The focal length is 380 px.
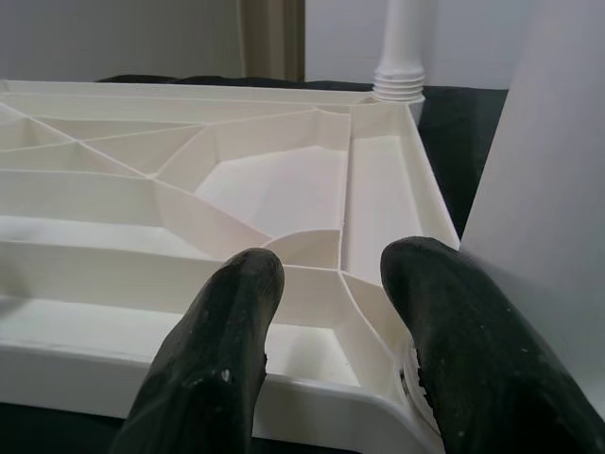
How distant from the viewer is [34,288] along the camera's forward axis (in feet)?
0.521

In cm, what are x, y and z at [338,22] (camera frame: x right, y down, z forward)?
(4.6, -25.3, 48.0)

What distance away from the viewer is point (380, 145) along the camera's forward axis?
0.967ft

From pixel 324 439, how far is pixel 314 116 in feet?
0.750

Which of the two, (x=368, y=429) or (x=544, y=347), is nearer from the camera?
(x=544, y=347)

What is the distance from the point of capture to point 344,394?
0.311ft

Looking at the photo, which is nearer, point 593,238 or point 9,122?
point 593,238

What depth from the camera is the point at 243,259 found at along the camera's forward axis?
90mm

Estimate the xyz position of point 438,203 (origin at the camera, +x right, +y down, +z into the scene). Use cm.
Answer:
(6.2, -0.9, 17.4)

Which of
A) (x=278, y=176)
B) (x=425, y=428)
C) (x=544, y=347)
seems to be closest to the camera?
(x=544, y=347)

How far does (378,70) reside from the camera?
293mm

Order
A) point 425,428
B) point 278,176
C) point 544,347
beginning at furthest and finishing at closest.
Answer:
point 278,176 → point 425,428 → point 544,347

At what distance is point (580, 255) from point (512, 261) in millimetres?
12

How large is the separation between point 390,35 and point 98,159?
22.5 cm

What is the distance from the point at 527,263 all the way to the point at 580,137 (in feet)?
0.083

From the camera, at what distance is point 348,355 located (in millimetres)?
132

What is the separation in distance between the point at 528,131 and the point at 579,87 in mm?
11

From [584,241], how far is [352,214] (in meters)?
0.150

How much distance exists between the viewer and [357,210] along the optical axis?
221 millimetres

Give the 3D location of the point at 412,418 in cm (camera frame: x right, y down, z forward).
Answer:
(2.7, 4.7, 9.2)

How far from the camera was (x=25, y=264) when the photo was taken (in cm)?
15.6

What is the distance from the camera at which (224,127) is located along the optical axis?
27.3 centimetres

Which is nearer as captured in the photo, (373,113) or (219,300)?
(219,300)
